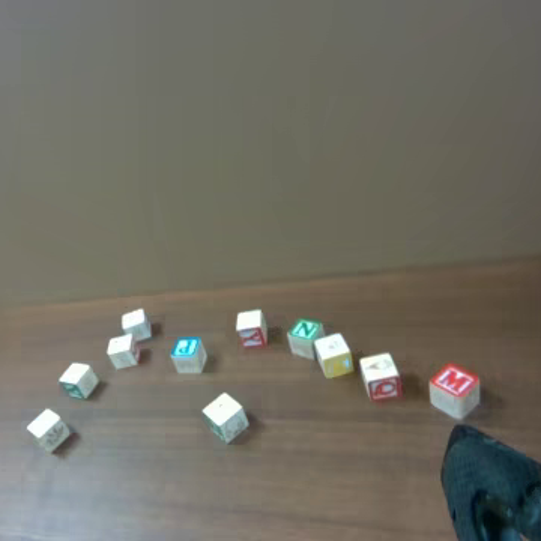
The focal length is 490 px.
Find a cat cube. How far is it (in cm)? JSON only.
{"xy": [456, 383], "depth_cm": 42.5}
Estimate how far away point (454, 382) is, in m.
0.427
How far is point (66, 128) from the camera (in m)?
0.619
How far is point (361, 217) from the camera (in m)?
0.594
